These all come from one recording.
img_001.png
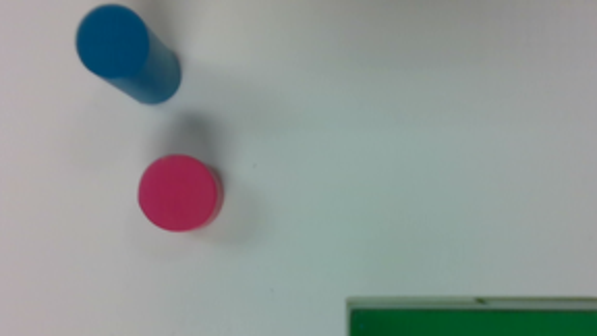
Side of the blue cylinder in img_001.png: left.
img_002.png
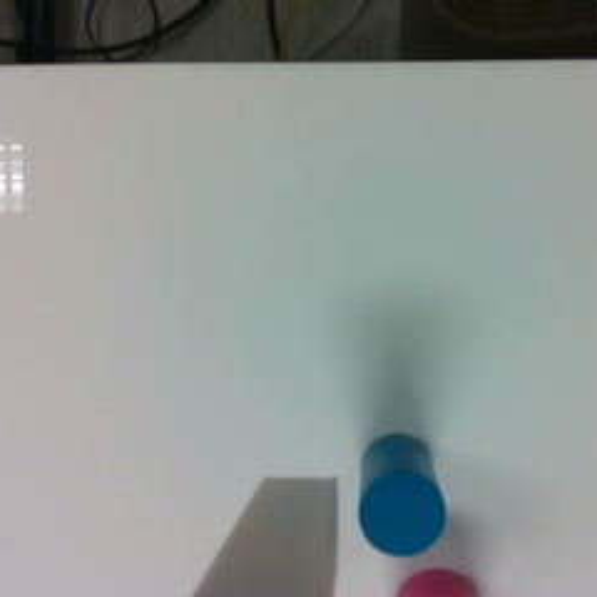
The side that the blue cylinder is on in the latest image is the right.
